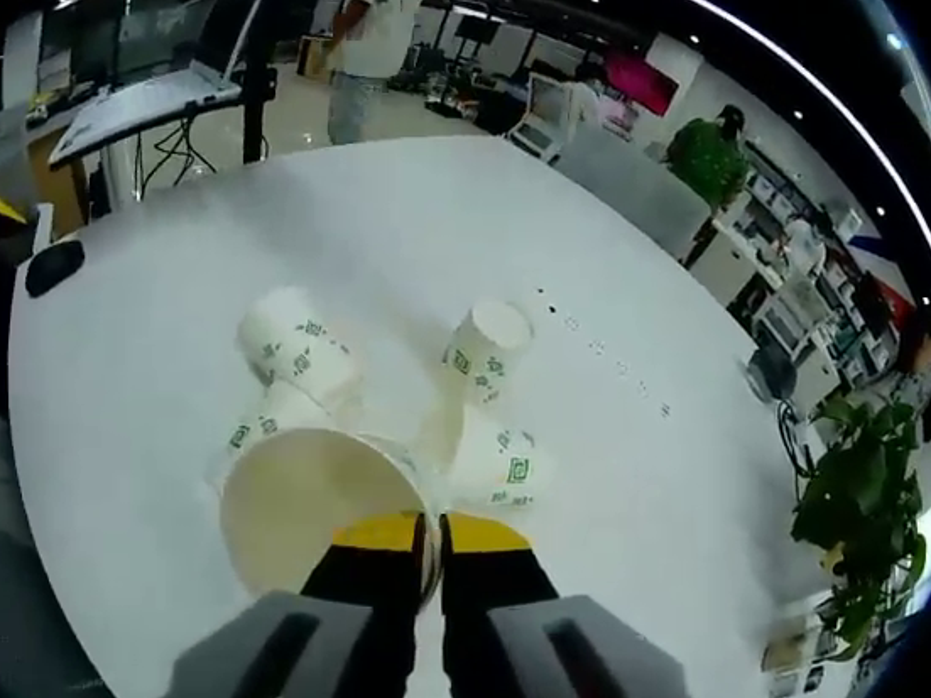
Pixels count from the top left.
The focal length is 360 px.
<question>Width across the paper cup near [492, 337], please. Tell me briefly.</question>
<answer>About 56 millimetres, judging by the image.</answer>
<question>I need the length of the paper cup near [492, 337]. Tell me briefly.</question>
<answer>My estimate is 80 millimetres.</answer>
